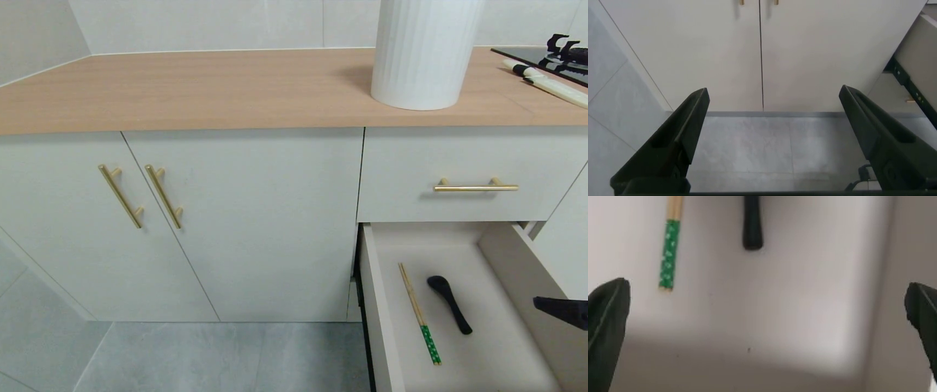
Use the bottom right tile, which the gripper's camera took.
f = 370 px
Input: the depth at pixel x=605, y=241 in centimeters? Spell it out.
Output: thirty-nine centimetres
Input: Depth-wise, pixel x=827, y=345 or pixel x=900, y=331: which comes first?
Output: pixel x=900, y=331
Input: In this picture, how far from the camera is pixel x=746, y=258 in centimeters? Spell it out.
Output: forty centimetres
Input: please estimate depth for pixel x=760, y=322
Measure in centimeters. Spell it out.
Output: thirty-nine centimetres
